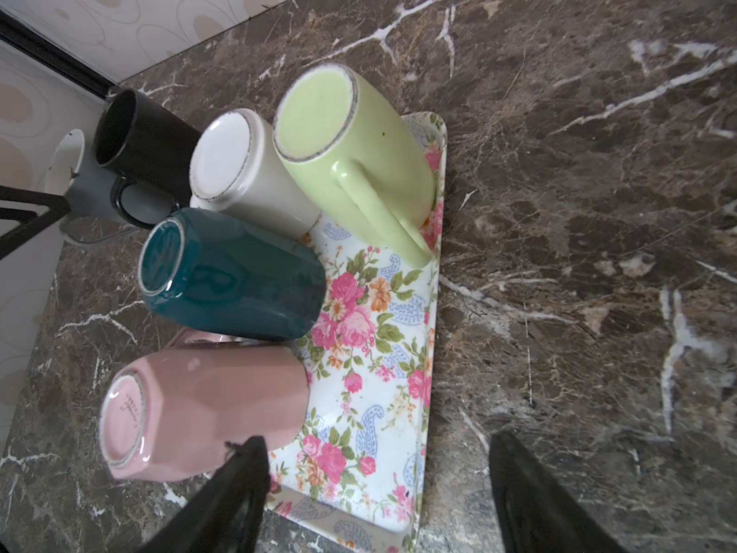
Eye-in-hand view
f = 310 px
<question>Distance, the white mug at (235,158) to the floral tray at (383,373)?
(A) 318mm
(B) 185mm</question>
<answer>(B) 185mm</answer>
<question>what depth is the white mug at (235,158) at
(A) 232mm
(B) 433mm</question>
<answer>(A) 232mm</answer>
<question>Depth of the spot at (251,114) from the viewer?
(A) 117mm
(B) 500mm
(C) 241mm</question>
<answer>(C) 241mm</answer>
